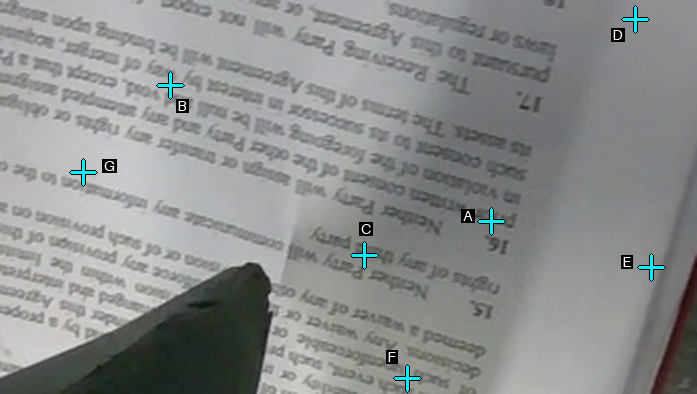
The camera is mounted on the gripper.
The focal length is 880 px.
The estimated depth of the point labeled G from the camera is 7.0 inches.
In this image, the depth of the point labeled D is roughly 5.4 inches.
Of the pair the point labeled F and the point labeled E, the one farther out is the point labeled F.
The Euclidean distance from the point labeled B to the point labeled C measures 1.8 inches.
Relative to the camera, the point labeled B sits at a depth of 6.6 inches.
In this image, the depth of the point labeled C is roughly 6.5 inches.
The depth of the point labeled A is 6.1 inches.
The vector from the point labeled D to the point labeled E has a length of 1.7 inches.
